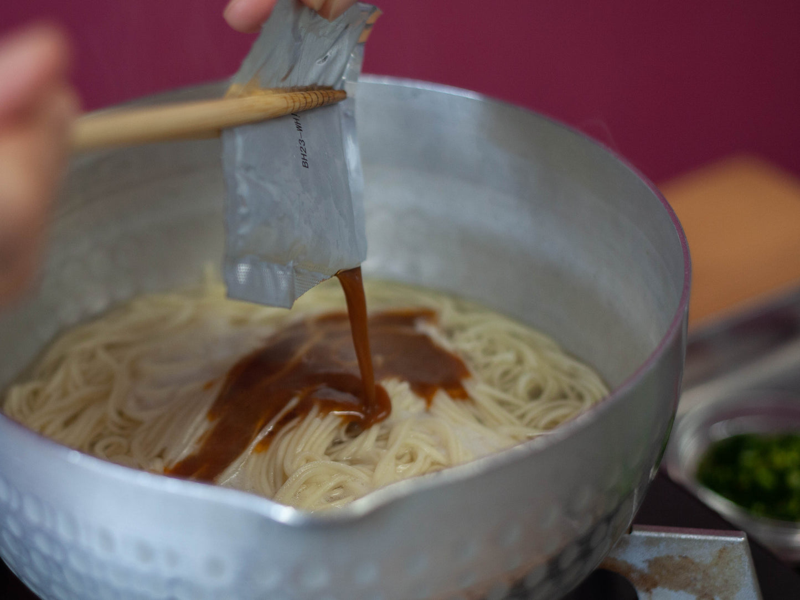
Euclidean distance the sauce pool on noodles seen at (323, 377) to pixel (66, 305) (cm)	10.6
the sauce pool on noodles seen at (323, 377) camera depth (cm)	39.8
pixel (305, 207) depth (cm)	35.7
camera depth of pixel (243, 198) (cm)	35.6
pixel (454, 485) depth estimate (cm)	26.8
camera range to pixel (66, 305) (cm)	43.8
